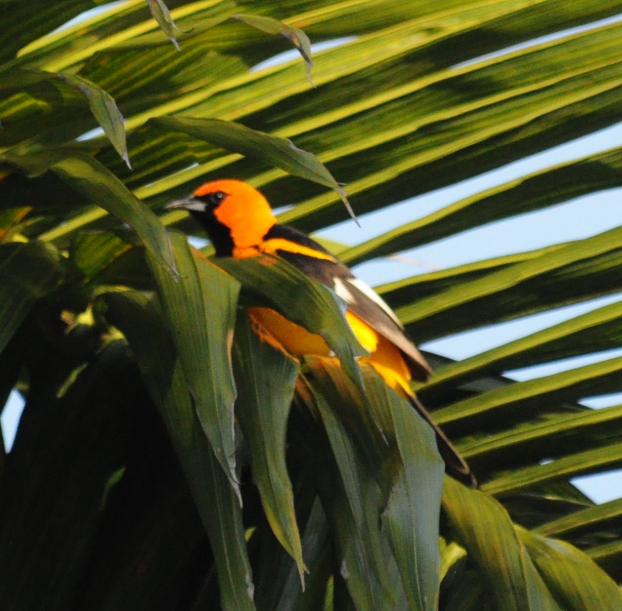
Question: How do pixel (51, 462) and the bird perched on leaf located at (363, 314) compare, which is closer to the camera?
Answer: pixel (51, 462)

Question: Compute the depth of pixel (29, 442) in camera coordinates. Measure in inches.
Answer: 22.9 in

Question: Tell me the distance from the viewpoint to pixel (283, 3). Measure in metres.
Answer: 0.661 m

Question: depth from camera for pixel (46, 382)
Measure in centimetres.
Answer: 60.2 cm

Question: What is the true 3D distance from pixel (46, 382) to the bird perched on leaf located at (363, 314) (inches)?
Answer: 9.6 in

